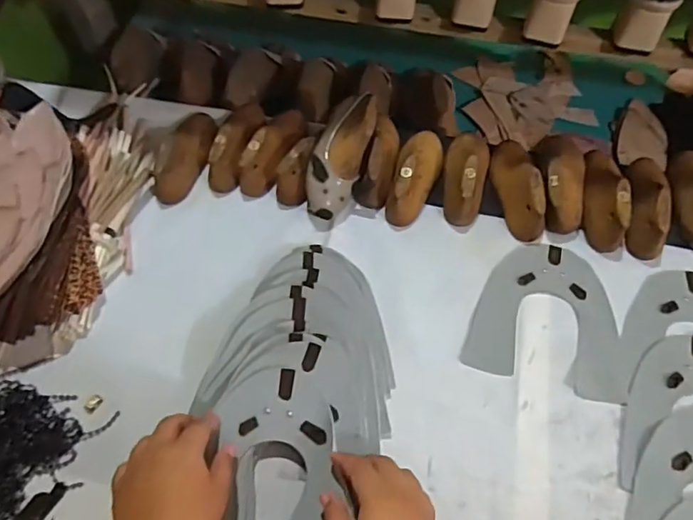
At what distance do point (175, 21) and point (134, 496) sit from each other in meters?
0.88

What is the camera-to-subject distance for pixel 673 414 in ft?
1.62

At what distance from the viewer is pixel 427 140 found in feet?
2.10

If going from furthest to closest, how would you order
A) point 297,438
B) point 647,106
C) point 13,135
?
point 647,106 > point 13,135 > point 297,438

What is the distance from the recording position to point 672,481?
0.47m

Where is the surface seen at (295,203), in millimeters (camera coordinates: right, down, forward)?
(-60, -66, 617)

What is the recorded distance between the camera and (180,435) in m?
0.40

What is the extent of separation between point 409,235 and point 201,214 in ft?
0.80

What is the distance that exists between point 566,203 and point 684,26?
0.882ft

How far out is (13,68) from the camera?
0.99 m

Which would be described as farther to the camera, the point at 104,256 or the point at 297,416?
the point at 104,256

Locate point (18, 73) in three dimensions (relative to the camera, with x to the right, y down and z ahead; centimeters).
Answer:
(-62.3, -35.4, 100.1)

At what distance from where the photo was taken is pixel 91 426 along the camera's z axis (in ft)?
1.61

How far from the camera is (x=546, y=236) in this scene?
0.60 m

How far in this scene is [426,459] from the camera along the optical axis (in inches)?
18.77

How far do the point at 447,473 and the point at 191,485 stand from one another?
8.79 inches

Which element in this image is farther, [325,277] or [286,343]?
[325,277]

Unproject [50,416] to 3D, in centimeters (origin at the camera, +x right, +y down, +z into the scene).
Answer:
(-27.3, 14.4, 48.7)

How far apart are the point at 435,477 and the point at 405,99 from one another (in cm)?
59.8

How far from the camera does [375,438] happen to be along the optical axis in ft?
1.53

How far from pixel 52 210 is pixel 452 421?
43.3 cm

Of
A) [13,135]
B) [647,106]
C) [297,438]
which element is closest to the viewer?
[297,438]

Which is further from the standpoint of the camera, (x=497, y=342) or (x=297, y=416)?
(x=497, y=342)
